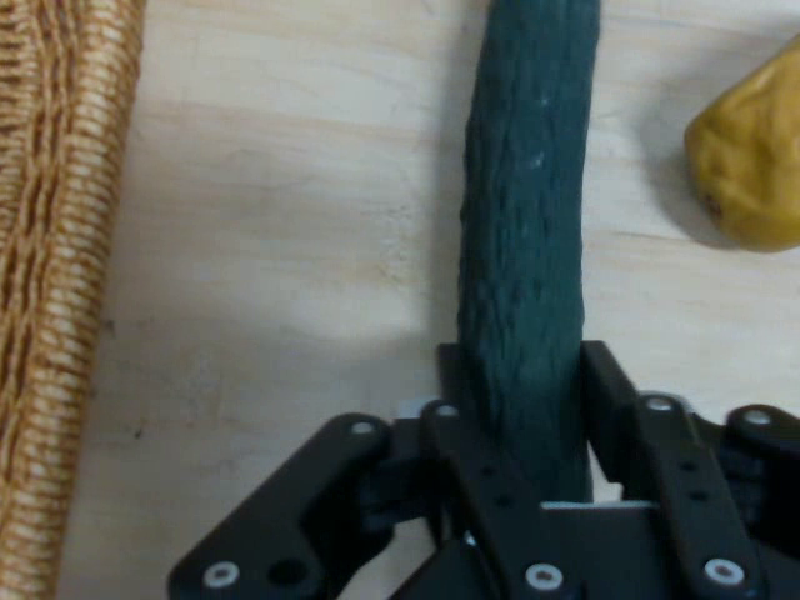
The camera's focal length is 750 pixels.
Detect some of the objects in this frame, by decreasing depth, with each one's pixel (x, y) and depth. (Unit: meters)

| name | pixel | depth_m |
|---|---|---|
| woven wicker basket | [69, 68] | 0.218 |
| yellow fruit | [744, 149] | 0.209 |

